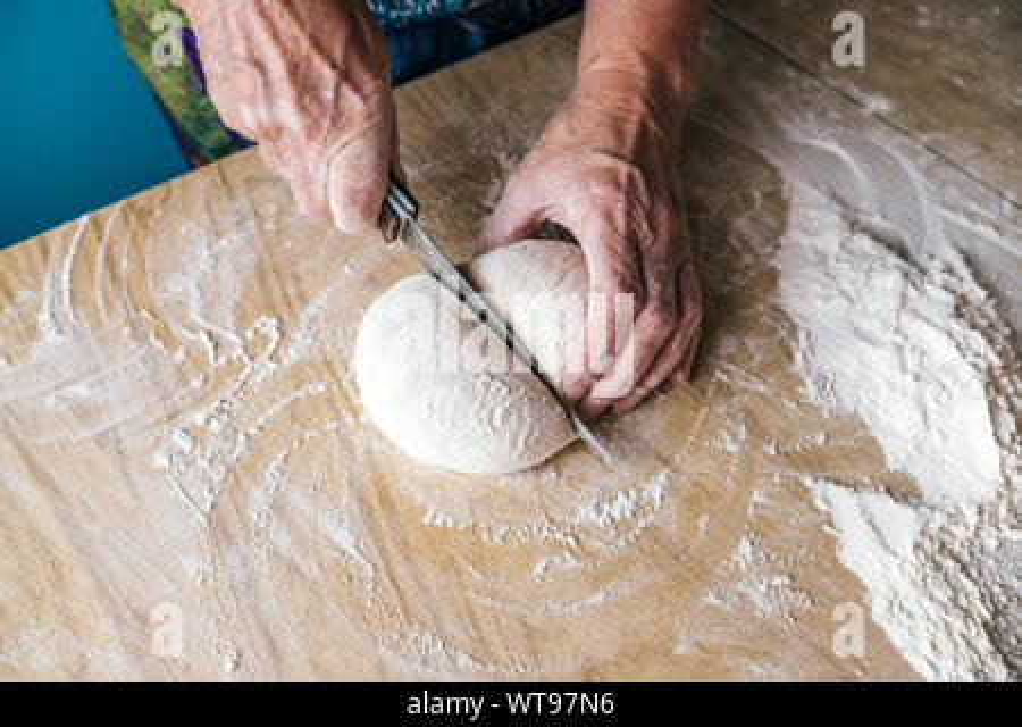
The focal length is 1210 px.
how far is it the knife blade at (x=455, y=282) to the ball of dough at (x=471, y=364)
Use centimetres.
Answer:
Around 4.1 centimetres.
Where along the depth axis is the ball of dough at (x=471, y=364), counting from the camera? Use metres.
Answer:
Around 0.590 metres.
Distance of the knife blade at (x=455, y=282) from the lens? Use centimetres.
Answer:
Around 59.1 centimetres.
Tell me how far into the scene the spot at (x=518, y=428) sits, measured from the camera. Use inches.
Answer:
Around 22.9 inches.
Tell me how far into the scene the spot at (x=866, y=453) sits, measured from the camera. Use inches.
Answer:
Around 23.8 inches.
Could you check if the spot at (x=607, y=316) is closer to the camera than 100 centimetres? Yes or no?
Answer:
Yes.
